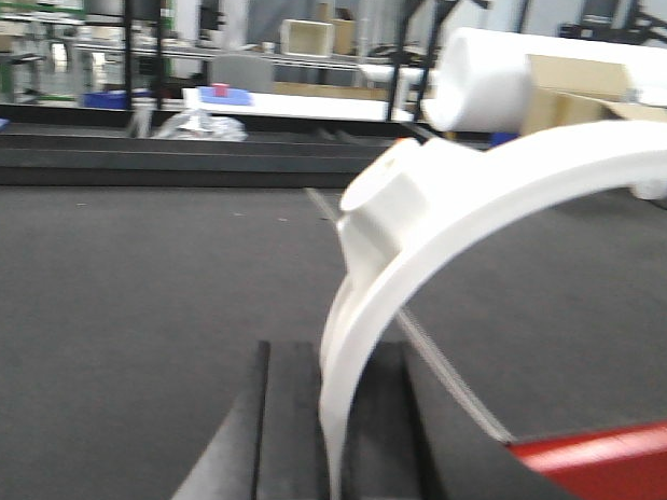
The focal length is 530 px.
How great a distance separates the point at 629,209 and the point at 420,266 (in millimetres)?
1507

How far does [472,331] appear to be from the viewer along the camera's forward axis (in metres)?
0.782

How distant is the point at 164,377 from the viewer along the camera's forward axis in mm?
629

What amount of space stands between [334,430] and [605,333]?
0.835 metres

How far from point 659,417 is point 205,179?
0.971 metres

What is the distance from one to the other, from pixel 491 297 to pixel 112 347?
57.6 cm

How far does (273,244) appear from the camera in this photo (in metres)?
0.990

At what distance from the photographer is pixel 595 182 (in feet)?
0.289

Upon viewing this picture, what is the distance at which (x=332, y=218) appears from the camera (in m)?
1.138

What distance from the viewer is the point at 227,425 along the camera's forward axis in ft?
0.289

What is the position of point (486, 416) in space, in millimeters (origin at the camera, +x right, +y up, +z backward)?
(174, -190, -615)

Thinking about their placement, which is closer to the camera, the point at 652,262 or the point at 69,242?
the point at 69,242

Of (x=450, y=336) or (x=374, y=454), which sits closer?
(x=374, y=454)

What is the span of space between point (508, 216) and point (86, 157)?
122.0cm

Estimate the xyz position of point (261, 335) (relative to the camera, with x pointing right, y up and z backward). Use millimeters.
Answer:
(-97, -116, -723)

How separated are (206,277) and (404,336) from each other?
33.0 cm

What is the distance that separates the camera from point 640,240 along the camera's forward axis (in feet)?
3.861

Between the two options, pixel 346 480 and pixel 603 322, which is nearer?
pixel 346 480

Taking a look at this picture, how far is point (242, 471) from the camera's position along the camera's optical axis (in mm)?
79

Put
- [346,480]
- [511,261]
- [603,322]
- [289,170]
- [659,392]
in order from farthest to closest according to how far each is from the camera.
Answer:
[289,170]
[511,261]
[603,322]
[659,392]
[346,480]

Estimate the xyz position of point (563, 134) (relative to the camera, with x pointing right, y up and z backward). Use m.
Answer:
(0.043, 0.022, -0.100)

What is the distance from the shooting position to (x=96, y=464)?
0.508 metres

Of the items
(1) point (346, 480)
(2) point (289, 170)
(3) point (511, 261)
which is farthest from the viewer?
(2) point (289, 170)
